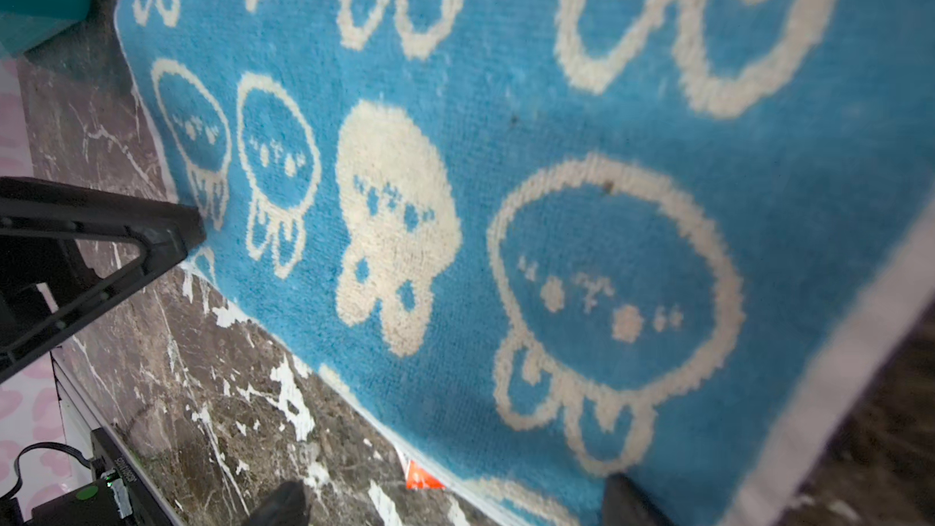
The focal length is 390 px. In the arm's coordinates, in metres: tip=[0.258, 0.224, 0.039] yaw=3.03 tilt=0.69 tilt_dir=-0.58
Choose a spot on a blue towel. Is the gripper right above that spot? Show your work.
Blue towel: at (595, 190)
Going straight down, the gripper lands at: (490, 461)
Error right in the image ≈ 0.026 m
Error up in the image ≈ 0.069 m
Image right, in the arm's axes = (cos(yaw), sin(yaw)) = (cos(3.03), sin(3.03)) = (-0.994, 0.111)
Image up, in the arm's axes = (-sin(yaw), cos(yaw)) = (-0.111, -0.994)
Move = error right × image right + error up × image up = 0.026 × (-0.994, 0.111) + 0.069 × (-0.111, -0.994) = (-0.034, -0.066) m
Goal = tip + move = (0.258, 0.224) + (-0.034, -0.066) = (0.224, 0.158) m
Length of the move = √((-0.034)² + (-0.066)²) = 0.074 m
Lined up (within 0.02 m)? 0.074 ≥ 0.02, so no
